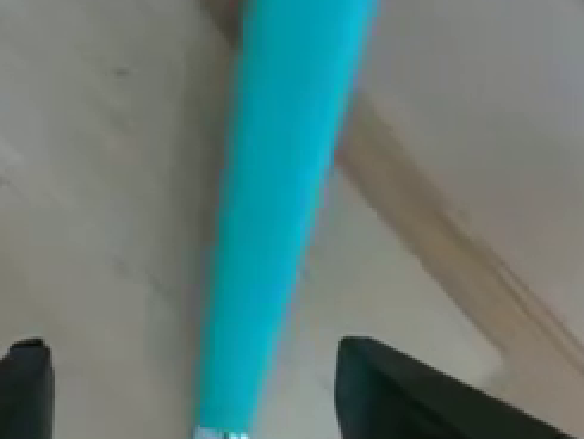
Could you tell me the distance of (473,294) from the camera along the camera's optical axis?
138mm

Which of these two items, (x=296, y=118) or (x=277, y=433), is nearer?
(x=296, y=118)

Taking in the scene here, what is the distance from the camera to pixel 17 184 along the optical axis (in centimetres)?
12.9

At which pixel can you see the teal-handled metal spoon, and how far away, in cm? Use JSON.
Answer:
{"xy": [299, 137], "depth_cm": 11.8}

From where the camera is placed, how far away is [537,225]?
136 millimetres

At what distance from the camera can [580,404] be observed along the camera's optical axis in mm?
142

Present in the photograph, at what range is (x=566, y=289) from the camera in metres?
0.138

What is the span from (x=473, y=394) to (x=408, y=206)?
46 mm

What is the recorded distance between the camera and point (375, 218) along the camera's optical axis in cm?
13.4

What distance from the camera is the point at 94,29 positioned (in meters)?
0.126

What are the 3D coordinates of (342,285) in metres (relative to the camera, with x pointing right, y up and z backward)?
(0.008, -0.011, -0.136)

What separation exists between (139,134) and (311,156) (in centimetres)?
3.0

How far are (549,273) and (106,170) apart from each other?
0.247ft

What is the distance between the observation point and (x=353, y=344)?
0.378 feet

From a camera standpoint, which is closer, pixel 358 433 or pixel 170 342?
pixel 358 433

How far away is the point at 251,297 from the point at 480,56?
52 mm

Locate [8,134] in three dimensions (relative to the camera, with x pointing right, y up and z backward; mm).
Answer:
(-48, 15, -128)
